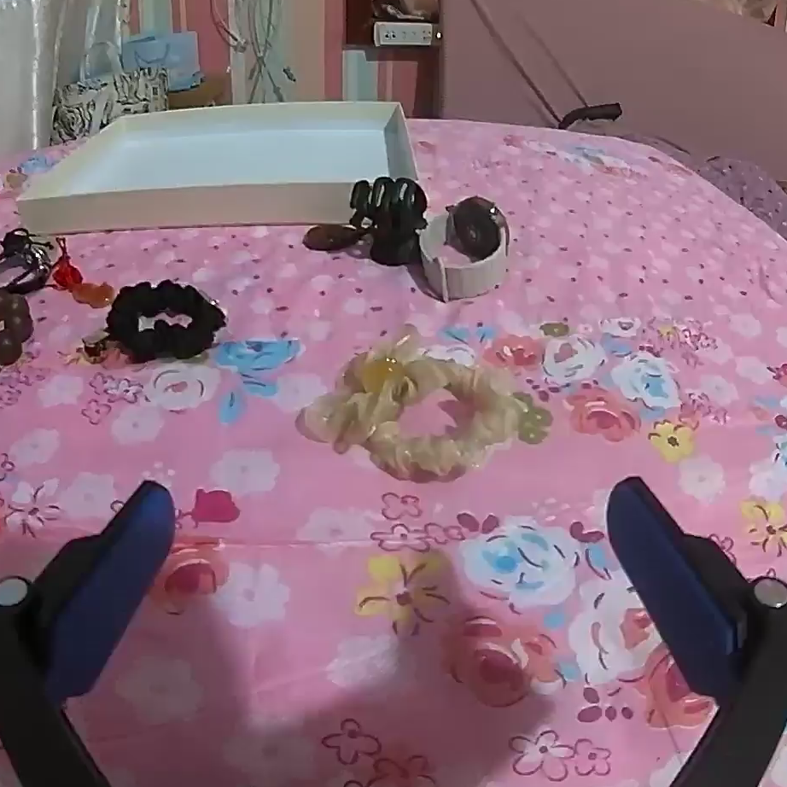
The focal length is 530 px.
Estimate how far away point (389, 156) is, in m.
0.491
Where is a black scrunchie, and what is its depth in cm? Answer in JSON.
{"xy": [142, 300], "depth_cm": 26.4}
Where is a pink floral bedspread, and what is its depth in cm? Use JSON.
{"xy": [360, 670], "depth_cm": 13.4}
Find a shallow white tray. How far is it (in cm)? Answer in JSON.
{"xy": [280, 161], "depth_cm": 47.7}
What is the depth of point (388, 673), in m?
0.134
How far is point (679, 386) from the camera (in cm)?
24.1
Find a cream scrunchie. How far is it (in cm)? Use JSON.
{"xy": [388, 377], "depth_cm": 21.5}
